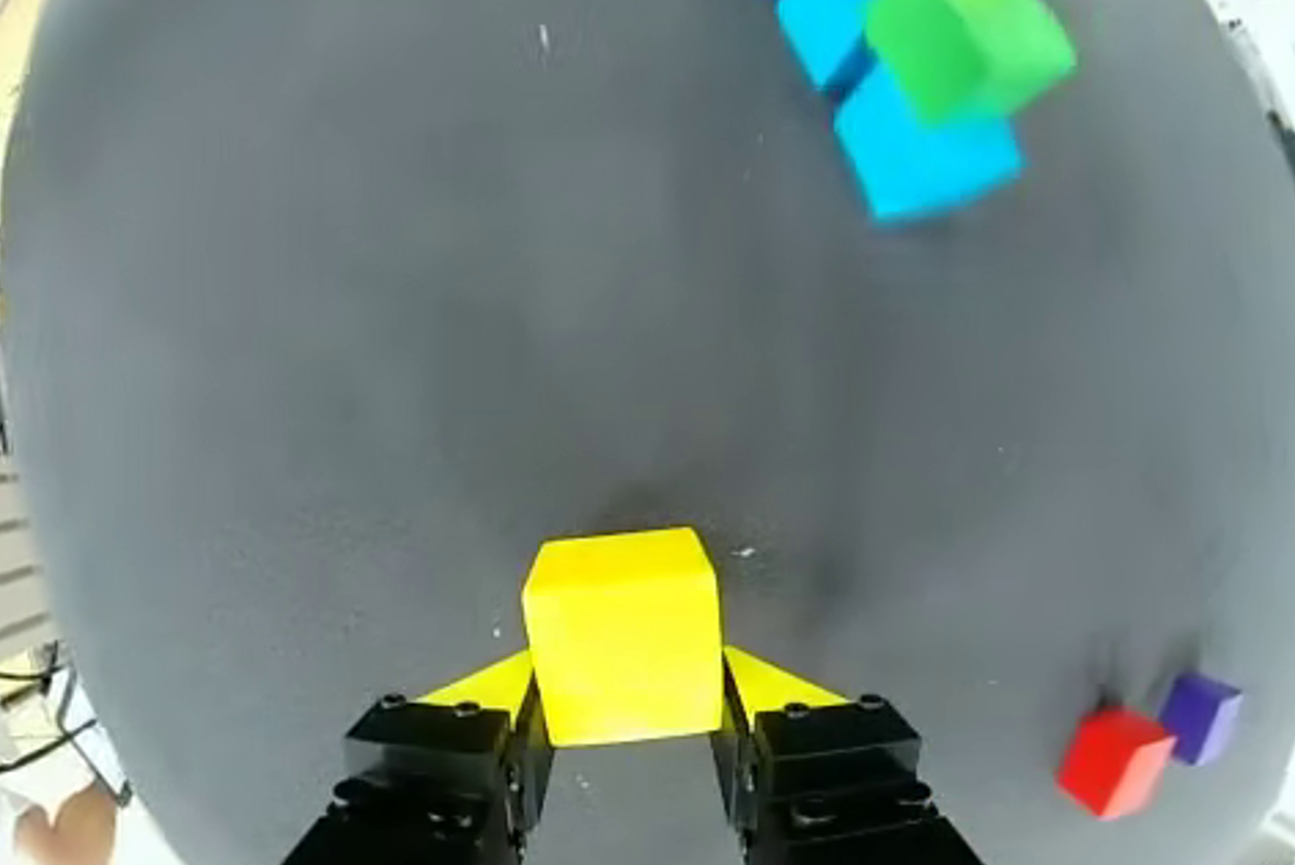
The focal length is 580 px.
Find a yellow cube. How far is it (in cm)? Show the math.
Position in the image: (621, 608)
Opposite edges: (532, 646), (720, 628)
Apparent span = √((720 - 532)² + (646 - 628)²) = 189 px
Actual span ≈ 2.9 cm
Depth = focal length · actual span / apparent span = 580 · 2.9 / 189 = 8.9 cm
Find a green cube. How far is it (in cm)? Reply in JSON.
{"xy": [969, 39], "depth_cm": 7.1}
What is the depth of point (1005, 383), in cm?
13.7
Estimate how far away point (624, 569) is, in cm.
9.2
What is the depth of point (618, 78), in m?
0.12
